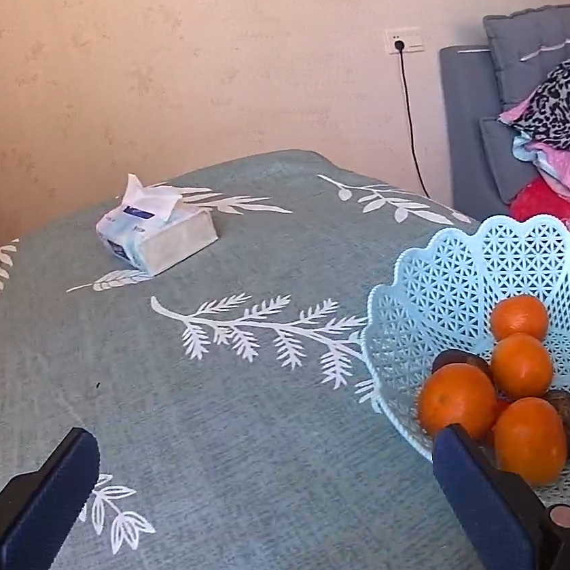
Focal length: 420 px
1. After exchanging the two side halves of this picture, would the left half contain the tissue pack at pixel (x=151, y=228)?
no
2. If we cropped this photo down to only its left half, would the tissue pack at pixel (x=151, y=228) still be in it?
yes
